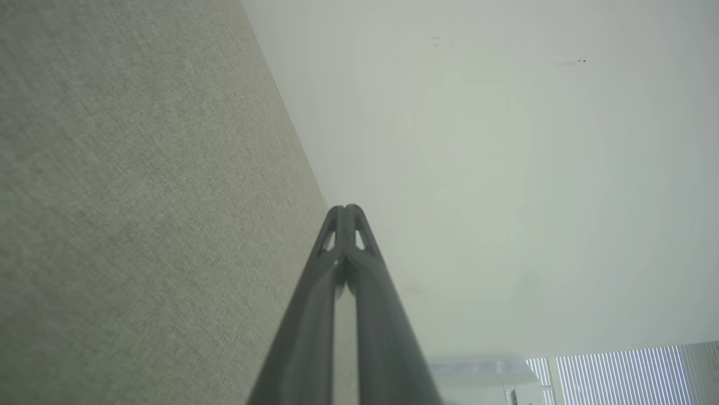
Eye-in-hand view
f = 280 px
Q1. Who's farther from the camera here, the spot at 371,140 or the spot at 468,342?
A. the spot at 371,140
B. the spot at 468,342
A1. B

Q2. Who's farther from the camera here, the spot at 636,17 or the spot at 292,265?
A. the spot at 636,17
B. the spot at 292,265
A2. A

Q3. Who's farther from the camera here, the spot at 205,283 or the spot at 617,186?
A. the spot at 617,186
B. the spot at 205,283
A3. A

